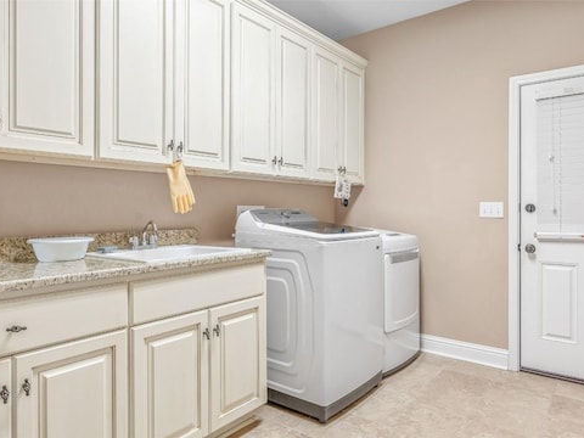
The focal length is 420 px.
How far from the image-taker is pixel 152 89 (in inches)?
77.5

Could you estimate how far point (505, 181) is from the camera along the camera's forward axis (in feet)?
9.74

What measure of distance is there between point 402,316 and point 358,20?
2324 millimetres

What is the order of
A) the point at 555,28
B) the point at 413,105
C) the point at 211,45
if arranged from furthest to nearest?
the point at 413,105 → the point at 555,28 → the point at 211,45

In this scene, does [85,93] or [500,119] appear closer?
[85,93]

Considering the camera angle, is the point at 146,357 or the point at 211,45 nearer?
the point at 146,357

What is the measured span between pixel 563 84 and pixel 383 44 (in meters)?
1.38

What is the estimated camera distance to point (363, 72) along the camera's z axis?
3.57 metres

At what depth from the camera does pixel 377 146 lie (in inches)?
140

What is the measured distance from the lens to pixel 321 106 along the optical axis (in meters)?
3.07

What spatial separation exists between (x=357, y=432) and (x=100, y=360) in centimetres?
133

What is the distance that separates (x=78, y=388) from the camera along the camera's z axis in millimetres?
1392

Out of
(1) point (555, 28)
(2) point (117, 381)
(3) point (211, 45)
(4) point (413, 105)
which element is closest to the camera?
(2) point (117, 381)

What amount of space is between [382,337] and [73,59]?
89.3 inches

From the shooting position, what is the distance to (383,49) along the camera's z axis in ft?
11.5

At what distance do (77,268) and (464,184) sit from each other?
2682 millimetres

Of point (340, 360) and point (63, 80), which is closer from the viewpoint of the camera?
point (63, 80)

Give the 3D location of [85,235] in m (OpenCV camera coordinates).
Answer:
(-1.02, 0.08, 2.03)

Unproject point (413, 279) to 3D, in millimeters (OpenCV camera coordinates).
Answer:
(888, 443, 3092)

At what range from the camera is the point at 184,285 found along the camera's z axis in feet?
5.75

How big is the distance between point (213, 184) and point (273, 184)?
1.91ft

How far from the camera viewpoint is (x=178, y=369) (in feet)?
5.65

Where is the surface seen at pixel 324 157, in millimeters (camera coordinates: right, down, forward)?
(238, -457, 3104)
